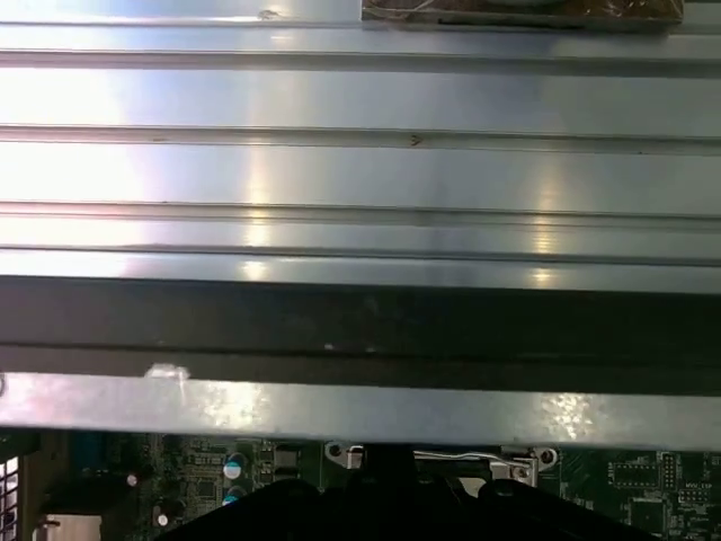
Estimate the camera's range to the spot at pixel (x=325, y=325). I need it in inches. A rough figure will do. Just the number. 2
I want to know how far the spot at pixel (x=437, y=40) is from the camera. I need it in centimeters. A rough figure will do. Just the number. 23
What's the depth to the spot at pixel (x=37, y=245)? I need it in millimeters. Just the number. 240
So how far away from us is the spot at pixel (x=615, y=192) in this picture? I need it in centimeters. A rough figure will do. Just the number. 23
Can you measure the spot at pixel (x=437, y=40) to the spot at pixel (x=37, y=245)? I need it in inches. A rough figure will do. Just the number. 9
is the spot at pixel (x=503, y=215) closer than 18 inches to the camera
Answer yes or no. yes
